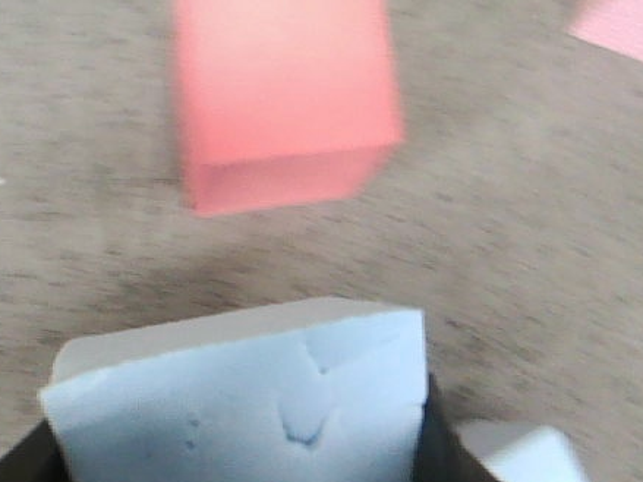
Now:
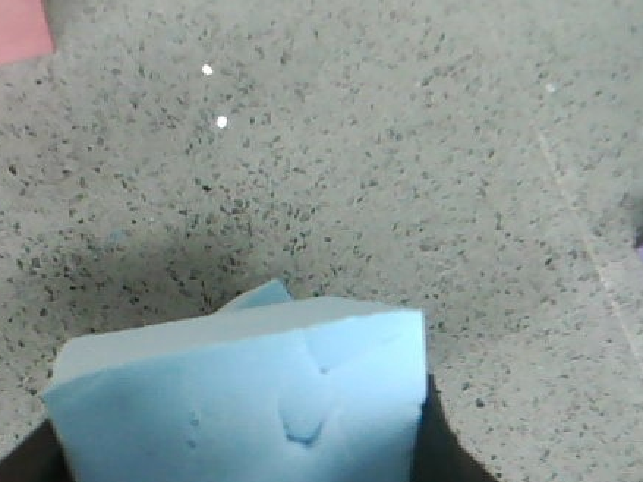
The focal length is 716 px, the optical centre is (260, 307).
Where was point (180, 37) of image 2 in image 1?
[446, 196]
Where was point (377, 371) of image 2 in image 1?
moved
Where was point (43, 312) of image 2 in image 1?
hidden
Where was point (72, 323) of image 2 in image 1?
hidden
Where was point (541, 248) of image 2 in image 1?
out of view
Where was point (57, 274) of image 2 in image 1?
hidden
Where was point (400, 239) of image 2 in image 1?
[616, 394]
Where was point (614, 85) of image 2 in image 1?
out of view
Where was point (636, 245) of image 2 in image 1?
out of view
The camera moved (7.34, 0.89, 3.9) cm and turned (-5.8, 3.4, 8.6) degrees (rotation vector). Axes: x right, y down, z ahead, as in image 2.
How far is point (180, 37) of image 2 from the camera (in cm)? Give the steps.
In image 1: (446, 196)
Lens distortion: small
Corrected for the turn = (446, 196) rotated by (5.8, -3.4, -8.6) degrees = (381, 99)
Disparity in x = 381 - 180 = 201 px
Pixels from centre = 381 - 260 = 121 px
Depth = (focal length * move right - pixels from centre * move ahead) / disparity = (716 * 7.34 - 121 * 3.9) / 201 = (5255.44 - 471.9) / 201 = 4783.54 / 201 = 23.8 cm
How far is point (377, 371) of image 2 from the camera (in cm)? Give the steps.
In image 1: it moved, so can't triangulate
Depth by eye ~ 10.6 cm
